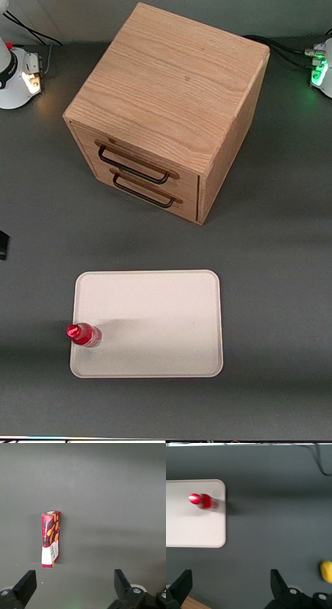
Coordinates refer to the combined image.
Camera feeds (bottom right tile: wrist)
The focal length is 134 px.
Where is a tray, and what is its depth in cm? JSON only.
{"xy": [167, 522], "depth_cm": 54.4}
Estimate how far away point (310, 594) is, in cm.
53.4
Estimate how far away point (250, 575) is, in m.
0.542
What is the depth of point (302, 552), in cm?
52.4
